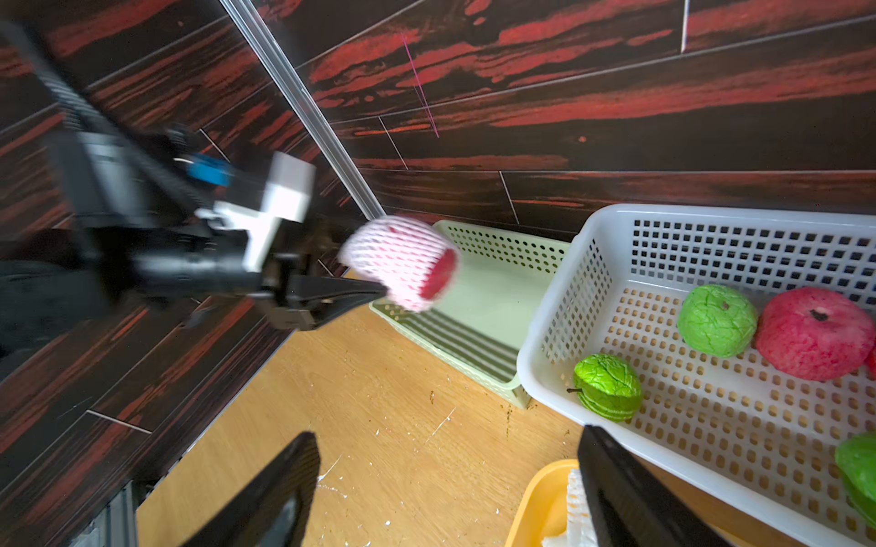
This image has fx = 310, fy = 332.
the yellow tray seen at column 539, row 519 lateral side relative to the gripper: right
forward gap from the fingertips along the approach axis to the yellow tray seen at column 539, row 519: 97 mm
camera range to the red apple seen at column 801, row 350: 270 mm
